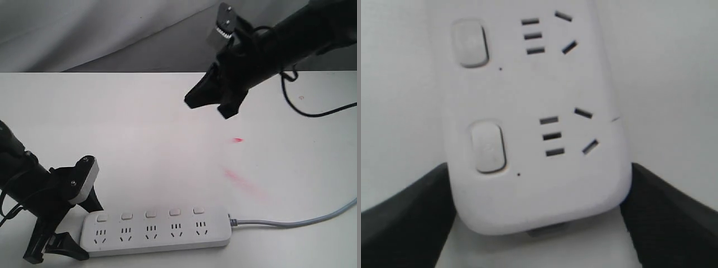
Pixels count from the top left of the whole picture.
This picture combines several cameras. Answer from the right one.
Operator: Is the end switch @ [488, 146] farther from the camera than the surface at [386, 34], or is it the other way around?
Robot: The surface at [386, 34]
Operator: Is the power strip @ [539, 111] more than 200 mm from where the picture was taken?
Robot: No
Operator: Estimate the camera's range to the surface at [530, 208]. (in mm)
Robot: Roughly 98 mm
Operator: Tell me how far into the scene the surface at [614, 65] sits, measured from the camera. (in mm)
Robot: Roughly 149 mm
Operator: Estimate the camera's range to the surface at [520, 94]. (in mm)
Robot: Roughly 107 mm
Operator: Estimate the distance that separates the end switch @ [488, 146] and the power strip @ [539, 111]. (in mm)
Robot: Roughly 24 mm
